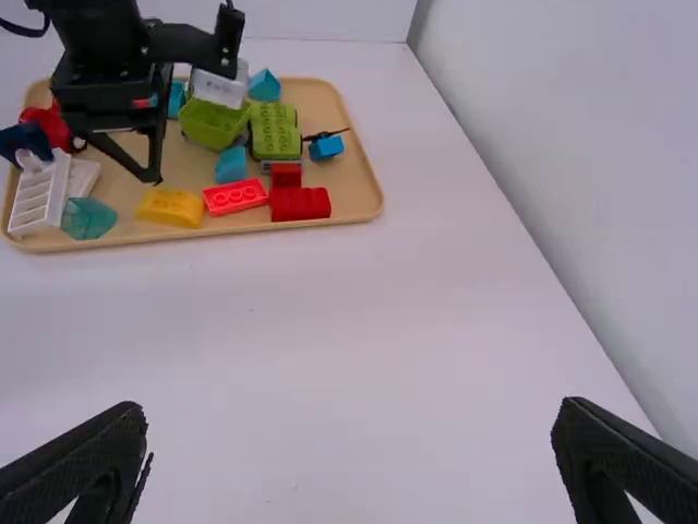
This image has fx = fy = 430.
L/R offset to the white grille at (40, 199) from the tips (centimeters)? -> left 28.9 cm
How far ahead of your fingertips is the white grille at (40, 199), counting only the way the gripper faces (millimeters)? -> 309 mm
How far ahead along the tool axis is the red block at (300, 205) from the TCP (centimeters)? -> 36.6 cm
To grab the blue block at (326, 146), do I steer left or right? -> left
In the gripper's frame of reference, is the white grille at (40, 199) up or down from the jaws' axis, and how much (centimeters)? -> down 4.2 cm
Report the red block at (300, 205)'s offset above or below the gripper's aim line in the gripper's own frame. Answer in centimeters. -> down 6.7 cm
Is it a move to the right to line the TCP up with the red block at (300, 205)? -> no
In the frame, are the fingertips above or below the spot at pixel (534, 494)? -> above
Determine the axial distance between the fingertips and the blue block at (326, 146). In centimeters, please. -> 44.3 cm
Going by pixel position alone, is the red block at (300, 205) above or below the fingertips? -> above
